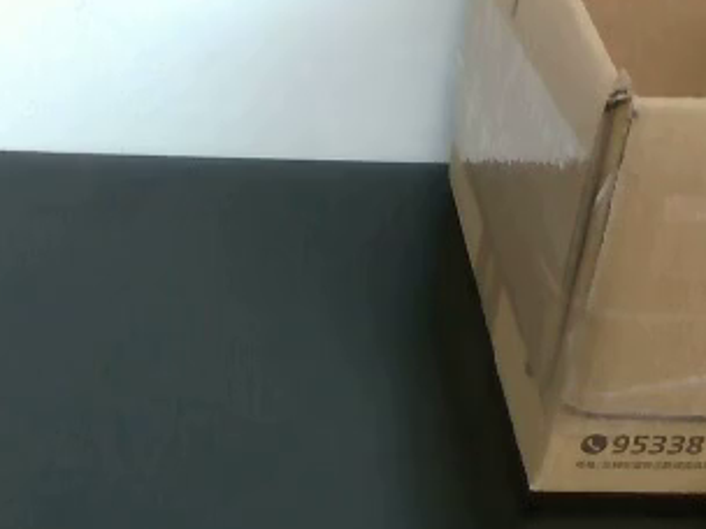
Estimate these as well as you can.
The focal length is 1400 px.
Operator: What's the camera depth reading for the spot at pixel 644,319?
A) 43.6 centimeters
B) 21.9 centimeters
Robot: A) 43.6 centimeters
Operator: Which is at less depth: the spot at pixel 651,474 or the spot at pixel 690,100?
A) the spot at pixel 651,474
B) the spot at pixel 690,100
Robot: B) the spot at pixel 690,100
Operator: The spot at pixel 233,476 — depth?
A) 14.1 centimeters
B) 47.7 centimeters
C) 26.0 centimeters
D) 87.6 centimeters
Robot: B) 47.7 centimeters
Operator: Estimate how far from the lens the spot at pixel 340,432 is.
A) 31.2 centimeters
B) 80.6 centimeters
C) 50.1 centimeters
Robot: C) 50.1 centimeters
